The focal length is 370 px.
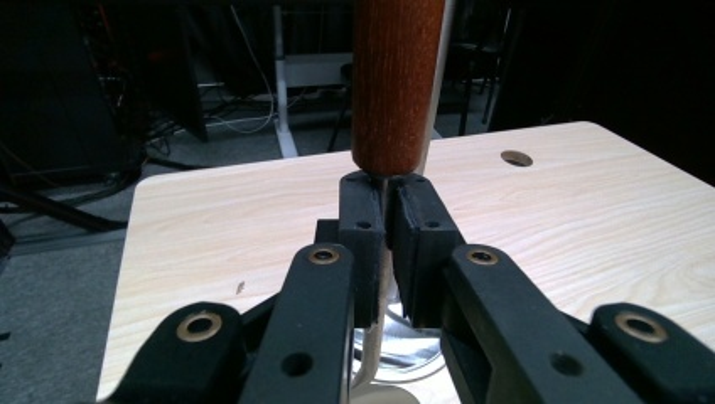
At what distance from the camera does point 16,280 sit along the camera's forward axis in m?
1.107

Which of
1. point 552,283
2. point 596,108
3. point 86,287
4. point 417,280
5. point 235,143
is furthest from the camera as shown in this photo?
point 235,143

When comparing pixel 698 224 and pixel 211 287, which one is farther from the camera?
pixel 698 224

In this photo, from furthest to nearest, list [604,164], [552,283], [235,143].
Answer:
[235,143] → [604,164] → [552,283]

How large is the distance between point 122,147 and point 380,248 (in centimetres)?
166.7

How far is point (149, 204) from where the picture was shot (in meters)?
0.445

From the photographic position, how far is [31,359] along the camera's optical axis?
924 millimetres

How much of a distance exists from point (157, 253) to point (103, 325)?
84.5cm

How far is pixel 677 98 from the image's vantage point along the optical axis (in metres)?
1.135

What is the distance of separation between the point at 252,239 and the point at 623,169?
1.894 ft

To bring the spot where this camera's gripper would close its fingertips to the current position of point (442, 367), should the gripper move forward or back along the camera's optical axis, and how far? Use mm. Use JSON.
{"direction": "forward", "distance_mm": 192}

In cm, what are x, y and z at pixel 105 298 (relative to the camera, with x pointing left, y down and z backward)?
(74.8, 28.6, -107.6)

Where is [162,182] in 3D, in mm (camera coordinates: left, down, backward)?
(257, -26, -480)

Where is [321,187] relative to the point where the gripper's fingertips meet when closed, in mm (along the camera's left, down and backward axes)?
(59, -22, -381)

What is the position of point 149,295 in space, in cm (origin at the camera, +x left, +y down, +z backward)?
(19.6, 8.8, -34.2)

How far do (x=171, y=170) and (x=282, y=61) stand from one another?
2.280 ft

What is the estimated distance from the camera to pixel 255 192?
18.70 inches

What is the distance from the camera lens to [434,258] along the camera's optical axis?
0.269 feet

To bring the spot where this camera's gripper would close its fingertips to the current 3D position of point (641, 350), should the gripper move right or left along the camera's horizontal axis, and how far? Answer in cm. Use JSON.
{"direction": "right", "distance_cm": 3.3}

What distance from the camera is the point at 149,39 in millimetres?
1568

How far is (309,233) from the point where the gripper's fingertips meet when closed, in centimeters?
32.0

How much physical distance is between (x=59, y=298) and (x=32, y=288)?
103mm

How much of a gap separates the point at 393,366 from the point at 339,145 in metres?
1.646

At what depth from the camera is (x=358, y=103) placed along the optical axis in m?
0.094

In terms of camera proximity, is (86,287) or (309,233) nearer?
(309,233)

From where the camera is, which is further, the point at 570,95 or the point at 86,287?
the point at 570,95

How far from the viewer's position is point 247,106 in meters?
2.154
